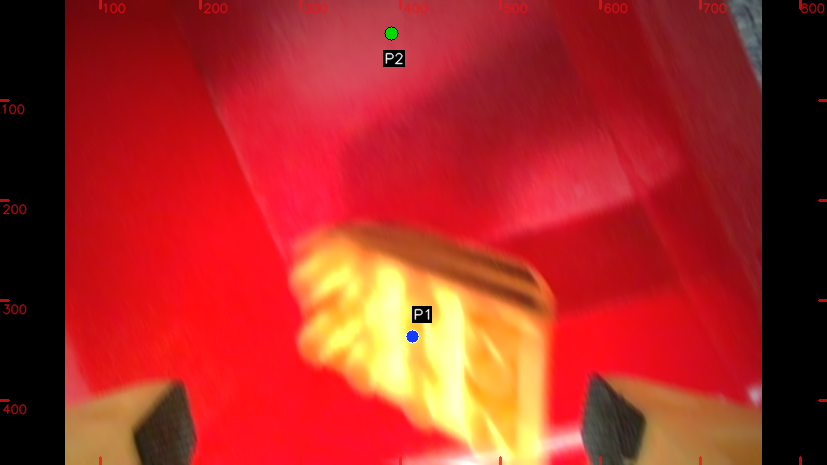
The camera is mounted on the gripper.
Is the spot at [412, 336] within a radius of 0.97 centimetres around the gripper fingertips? No.
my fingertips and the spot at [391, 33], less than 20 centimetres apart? Yes.
